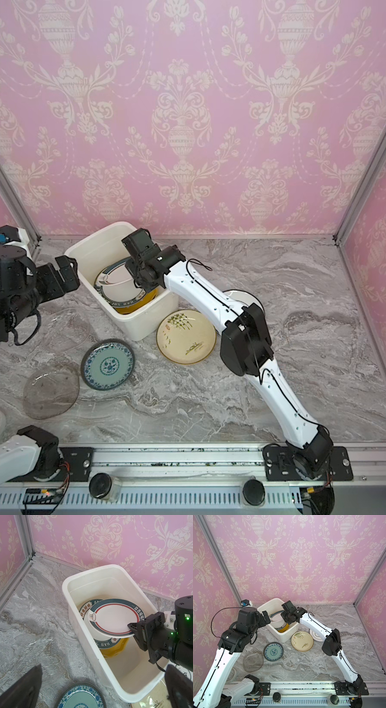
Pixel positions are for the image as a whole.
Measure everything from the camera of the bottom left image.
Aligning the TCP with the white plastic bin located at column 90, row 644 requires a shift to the left.
